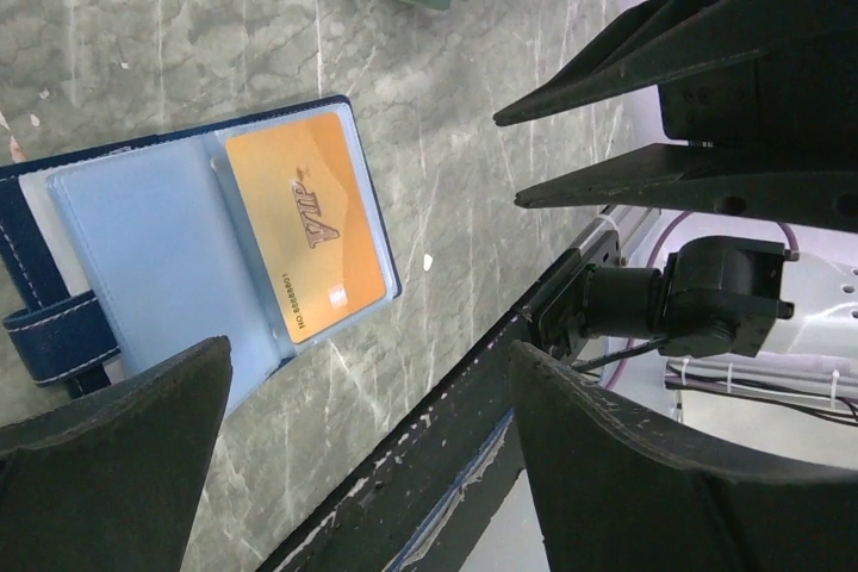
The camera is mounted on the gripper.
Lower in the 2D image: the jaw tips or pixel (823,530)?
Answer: pixel (823,530)
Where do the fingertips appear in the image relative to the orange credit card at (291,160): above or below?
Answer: below
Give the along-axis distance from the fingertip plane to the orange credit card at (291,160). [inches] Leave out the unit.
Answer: 3.5
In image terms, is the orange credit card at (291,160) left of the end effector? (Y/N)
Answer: Y
